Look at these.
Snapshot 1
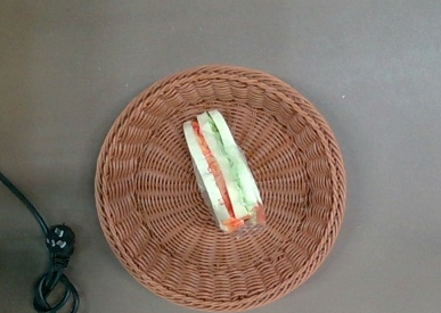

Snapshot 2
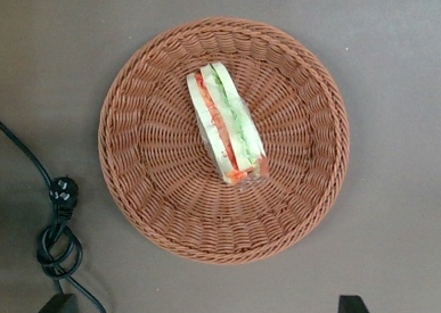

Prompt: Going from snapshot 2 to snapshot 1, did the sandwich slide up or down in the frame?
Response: Down

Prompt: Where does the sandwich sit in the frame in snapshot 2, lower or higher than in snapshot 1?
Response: Higher

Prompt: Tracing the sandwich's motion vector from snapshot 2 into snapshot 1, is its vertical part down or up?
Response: Down

